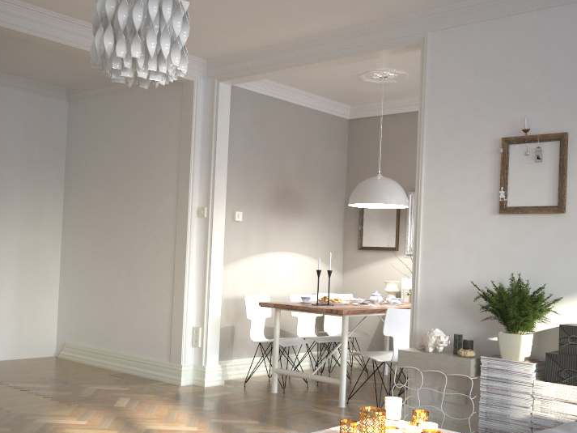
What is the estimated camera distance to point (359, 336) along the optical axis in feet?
23.1

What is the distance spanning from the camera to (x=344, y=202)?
7858 millimetres

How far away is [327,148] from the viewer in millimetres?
7632

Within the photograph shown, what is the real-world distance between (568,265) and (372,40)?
6.83ft

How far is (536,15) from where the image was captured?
444cm

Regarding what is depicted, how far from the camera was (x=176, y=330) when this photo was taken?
20.1ft

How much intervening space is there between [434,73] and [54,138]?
421 cm

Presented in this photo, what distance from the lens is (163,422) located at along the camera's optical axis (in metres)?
4.66

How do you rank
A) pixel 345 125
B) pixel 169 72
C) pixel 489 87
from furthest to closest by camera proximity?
pixel 345 125 → pixel 489 87 → pixel 169 72

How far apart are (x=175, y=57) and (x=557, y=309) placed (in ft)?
9.17

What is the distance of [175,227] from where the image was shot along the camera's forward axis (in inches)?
246

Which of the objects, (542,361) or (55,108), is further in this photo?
(55,108)

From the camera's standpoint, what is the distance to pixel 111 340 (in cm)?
673

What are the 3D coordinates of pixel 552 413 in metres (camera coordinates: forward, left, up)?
(3.93, -1.43, -1.07)

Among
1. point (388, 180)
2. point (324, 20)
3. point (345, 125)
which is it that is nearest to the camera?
point (324, 20)

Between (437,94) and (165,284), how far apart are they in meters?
2.89

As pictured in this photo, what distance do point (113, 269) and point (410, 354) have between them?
3.38m

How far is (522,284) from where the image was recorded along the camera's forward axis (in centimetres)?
406

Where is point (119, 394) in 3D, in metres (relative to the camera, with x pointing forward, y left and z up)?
(5.49, 1.32, -1.39)

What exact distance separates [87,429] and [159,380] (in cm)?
183

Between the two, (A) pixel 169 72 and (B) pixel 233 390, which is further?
(B) pixel 233 390

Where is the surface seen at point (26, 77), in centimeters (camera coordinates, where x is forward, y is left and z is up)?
(698, 257, 137)
